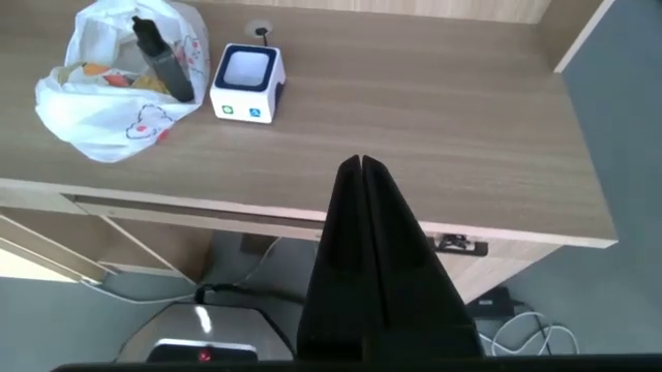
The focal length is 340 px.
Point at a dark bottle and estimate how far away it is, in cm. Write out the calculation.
Location: (157, 52)
Endpoints: (150, 65), (172, 52)
Apparent size = √((172 − 150)² + (65 − 52)²) = 26 px
Actual size ≈ 3.8 cm
Distance = focal length × actual size / apparent size = 340 × 3.8 / 26 = 49.7 cm
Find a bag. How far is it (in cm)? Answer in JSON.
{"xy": [109, 110], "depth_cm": 47.3}
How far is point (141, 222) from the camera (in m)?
0.79
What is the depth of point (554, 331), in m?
1.09
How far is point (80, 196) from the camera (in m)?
0.58
